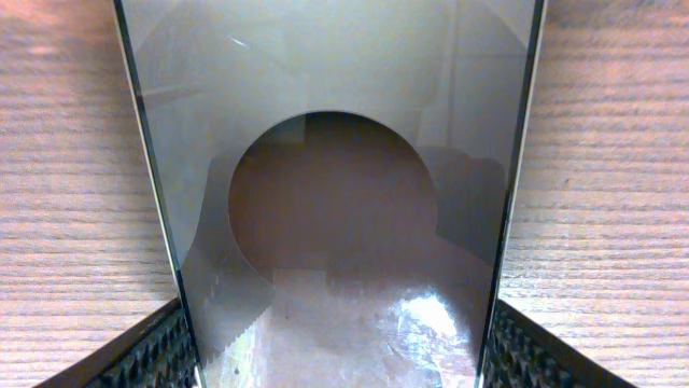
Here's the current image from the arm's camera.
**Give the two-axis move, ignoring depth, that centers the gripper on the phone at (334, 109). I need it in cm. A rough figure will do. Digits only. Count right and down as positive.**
[0, -6]

